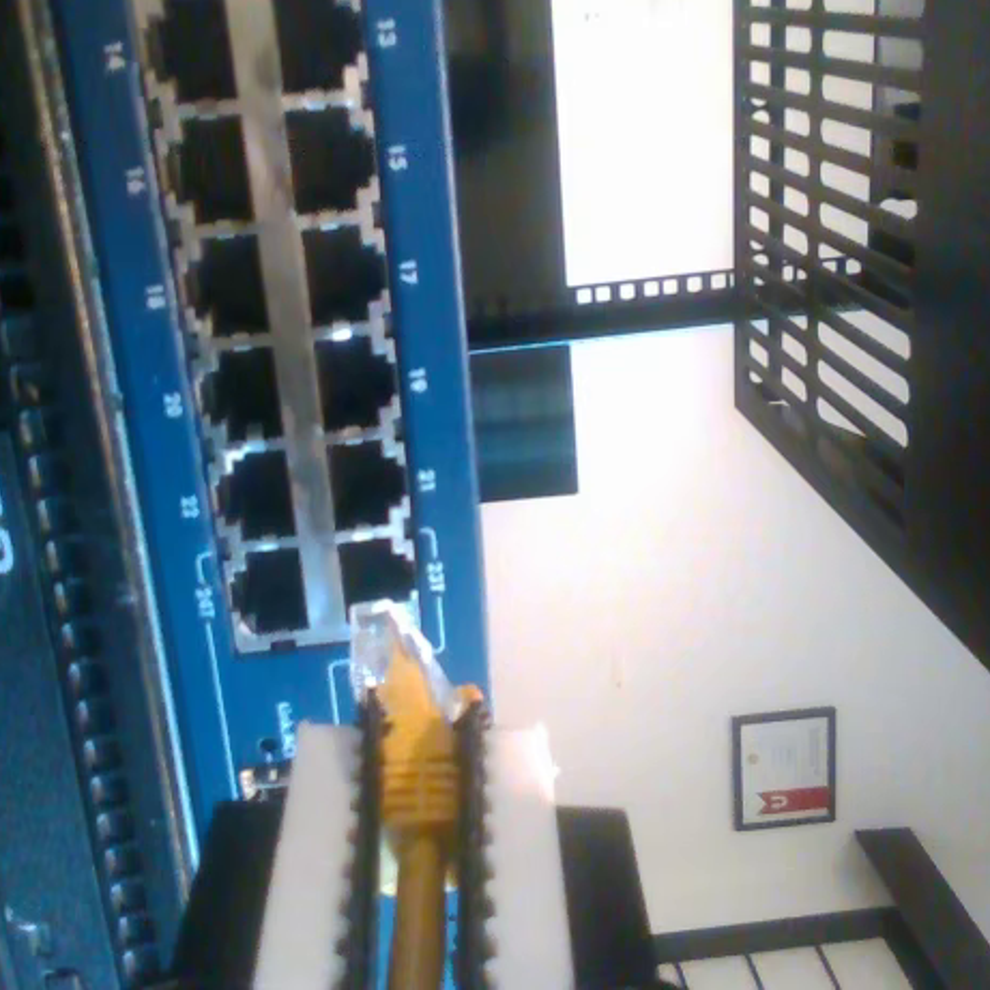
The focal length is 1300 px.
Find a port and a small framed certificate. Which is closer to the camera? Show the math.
Port: pixel (372, 574), depth ~ 17.9 cm
Small framed certificate: pixel (784, 767), depth ~ 382.1 cm
Comparison: 17.9 < 382.1
Answer: port
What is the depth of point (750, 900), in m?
3.880
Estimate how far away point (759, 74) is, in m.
0.542
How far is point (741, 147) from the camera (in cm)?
57.5
